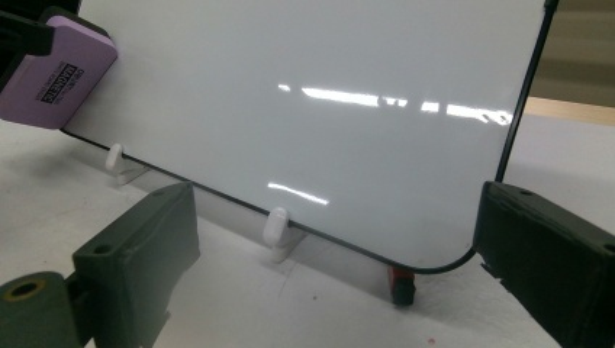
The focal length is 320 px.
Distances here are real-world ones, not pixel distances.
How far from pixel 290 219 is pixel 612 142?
29.5 centimetres

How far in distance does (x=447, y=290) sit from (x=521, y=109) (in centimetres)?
10.2

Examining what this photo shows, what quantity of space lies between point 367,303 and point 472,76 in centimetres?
13.0

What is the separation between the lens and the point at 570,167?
251mm

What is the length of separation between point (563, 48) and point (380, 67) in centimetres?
136.7

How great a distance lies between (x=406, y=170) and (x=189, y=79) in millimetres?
174

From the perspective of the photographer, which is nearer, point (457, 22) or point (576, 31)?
point (457, 22)

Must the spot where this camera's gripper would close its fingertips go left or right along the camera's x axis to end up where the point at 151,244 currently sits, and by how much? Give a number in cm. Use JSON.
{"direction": "left", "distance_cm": 4.3}

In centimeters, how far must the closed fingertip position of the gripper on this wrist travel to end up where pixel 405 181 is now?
6.6

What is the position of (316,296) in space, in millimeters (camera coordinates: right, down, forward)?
(6, 69, 177)

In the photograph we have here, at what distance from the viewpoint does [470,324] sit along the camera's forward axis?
159 mm

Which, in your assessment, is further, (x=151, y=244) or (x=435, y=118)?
(x=435, y=118)

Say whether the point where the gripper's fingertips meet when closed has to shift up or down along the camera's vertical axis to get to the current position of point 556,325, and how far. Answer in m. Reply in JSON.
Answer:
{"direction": "down", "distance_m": 0.028}

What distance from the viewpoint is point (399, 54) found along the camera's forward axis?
0.562ft

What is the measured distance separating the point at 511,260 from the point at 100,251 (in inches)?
3.83

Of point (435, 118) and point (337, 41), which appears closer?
point (435, 118)

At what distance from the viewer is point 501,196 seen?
8.6 centimetres

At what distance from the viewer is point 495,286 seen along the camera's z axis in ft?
0.572

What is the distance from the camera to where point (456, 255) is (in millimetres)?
150

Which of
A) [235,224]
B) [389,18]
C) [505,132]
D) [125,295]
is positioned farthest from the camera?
[235,224]

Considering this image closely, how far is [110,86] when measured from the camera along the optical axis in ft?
0.913

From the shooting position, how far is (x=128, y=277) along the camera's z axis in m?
0.060

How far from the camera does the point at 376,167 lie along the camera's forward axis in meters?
0.170

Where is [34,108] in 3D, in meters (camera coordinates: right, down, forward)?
(-0.234, -0.056, 0.269)

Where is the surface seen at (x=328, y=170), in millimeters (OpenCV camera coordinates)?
(12, -2, 181)

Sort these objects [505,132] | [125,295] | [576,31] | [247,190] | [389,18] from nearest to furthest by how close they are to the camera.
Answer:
[125,295]
[505,132]
[389,18]
[247,190]
[576,31]

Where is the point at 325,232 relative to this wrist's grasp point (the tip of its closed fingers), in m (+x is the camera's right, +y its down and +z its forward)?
(0.002, 0.027, 0.065)
